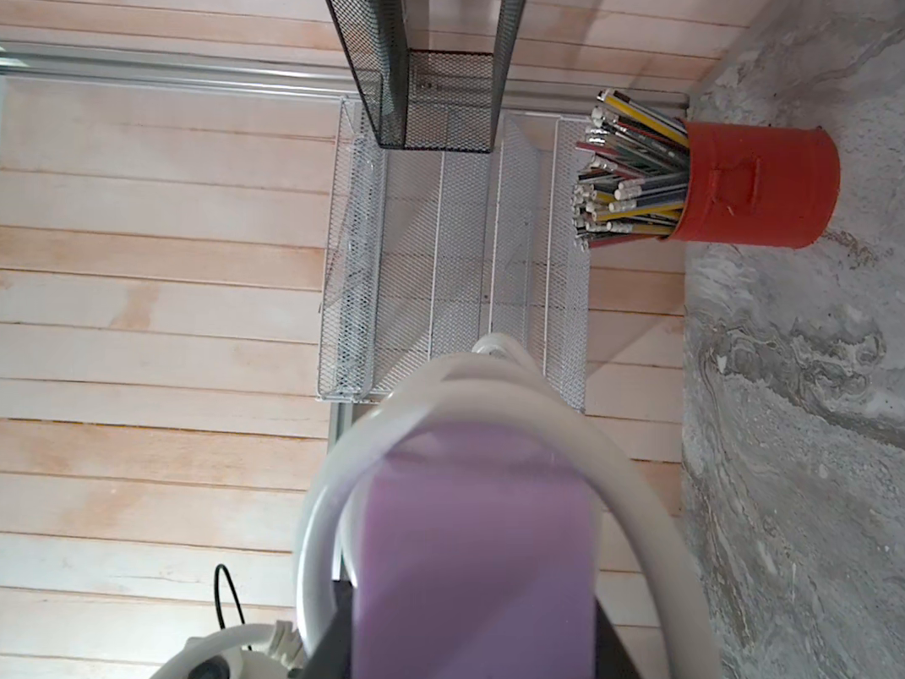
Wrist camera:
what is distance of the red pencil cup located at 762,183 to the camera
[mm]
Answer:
Around 428mm.
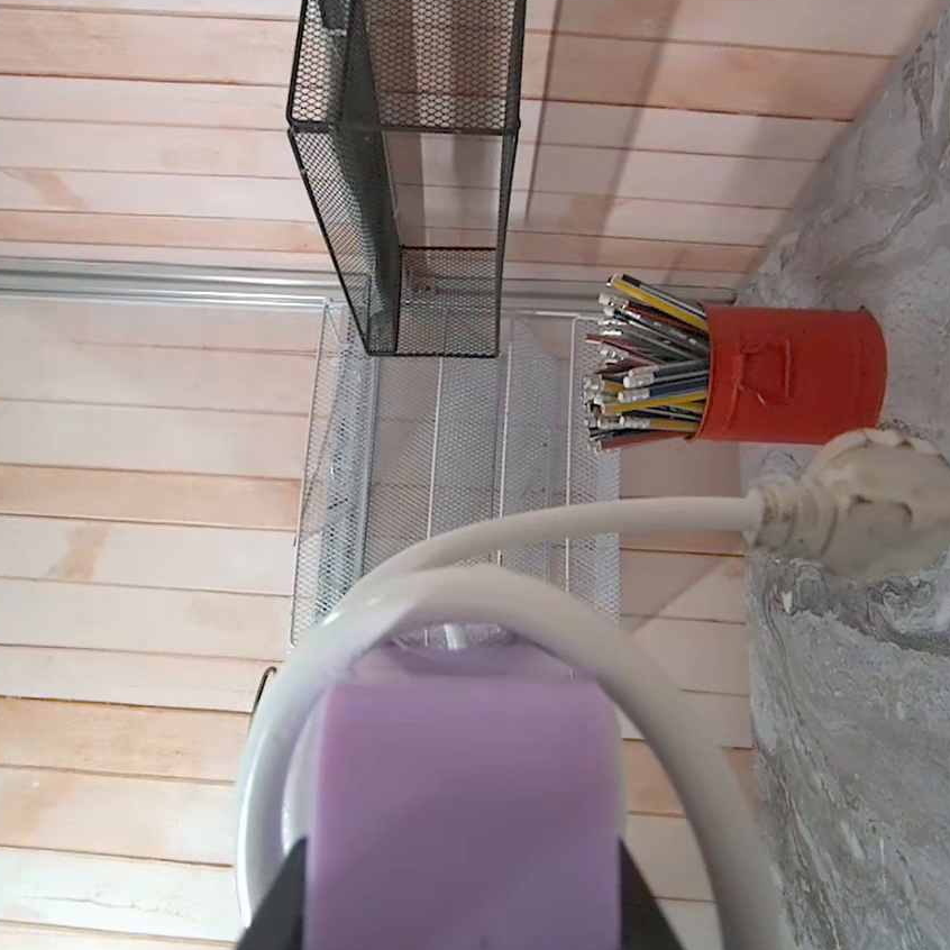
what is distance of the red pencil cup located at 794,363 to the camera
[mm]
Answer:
Around 496mm.
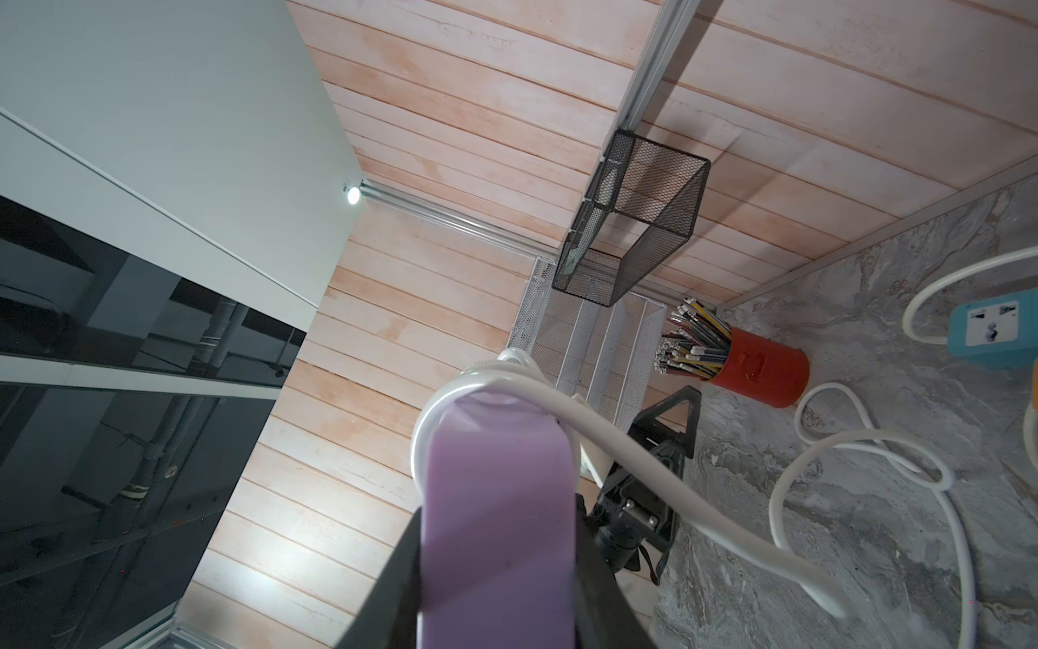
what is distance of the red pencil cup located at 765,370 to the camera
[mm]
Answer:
Around 527mm.
